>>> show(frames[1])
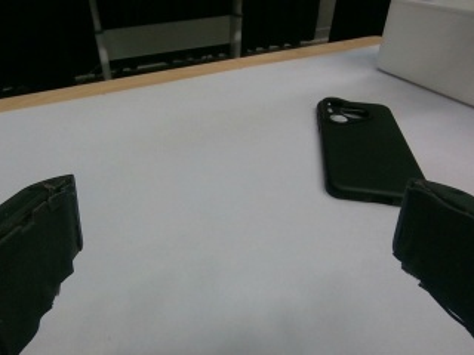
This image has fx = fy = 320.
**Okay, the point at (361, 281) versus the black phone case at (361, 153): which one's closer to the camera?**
point at (361, 281)

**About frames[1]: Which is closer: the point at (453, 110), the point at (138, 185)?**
point at (138, 185)

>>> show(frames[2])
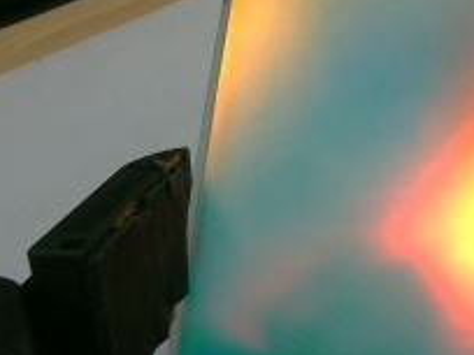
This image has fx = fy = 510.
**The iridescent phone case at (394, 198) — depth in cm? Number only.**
8.1

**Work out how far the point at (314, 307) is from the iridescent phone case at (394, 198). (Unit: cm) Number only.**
2.2

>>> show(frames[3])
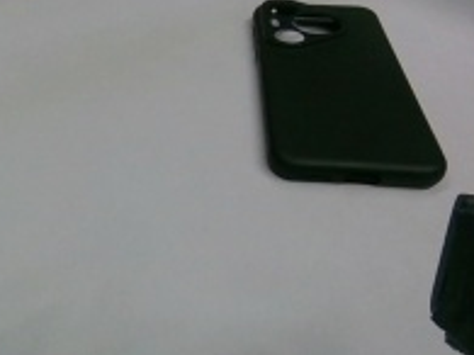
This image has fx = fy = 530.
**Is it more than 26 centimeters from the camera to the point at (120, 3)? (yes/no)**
Yes.

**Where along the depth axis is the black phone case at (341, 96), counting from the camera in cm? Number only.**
28.5

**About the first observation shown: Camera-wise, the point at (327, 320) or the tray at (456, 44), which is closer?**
point at (327, 320)

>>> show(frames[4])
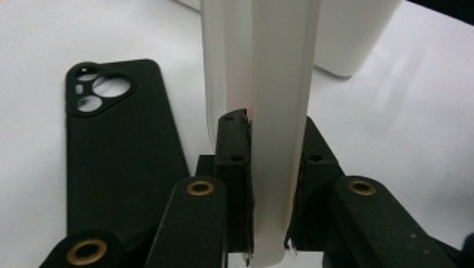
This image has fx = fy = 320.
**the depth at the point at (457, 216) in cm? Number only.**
23.3

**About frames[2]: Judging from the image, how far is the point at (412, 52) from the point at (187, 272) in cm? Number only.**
5.4

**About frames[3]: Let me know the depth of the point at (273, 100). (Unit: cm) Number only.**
27.6

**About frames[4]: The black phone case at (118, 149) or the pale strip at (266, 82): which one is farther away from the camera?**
black phone case

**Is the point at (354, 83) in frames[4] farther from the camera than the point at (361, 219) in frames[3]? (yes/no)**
Yes.

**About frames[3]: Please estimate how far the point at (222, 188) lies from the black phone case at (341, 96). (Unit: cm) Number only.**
8.7

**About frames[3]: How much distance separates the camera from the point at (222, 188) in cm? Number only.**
23.9

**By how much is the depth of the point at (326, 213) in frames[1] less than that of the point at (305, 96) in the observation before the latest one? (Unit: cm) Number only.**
3.9

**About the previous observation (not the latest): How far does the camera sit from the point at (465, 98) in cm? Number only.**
31.2

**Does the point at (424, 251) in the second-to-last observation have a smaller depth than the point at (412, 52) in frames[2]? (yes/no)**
No.

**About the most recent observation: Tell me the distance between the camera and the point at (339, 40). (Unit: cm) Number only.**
28.5

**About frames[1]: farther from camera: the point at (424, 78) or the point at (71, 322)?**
point at (424, 78)

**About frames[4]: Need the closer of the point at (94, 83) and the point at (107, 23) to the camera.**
point at (94, 83)

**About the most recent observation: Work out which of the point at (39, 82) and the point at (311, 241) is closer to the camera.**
point at (311, 241)

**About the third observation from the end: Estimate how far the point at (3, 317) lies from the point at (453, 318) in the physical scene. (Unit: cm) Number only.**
6.3

